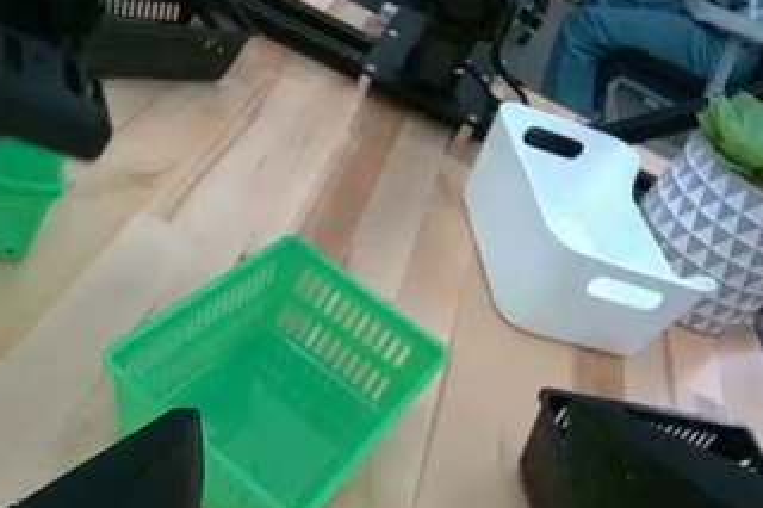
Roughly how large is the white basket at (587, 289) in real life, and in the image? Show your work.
Physical size ≈ 21.1 cm
Edge pixels: (498, 118), (640, 349)
Apparent size = √((640 − 498)² + (349 − 118)²) = 271 px
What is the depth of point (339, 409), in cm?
43.8
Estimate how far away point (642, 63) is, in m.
2.213
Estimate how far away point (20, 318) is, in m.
0.403
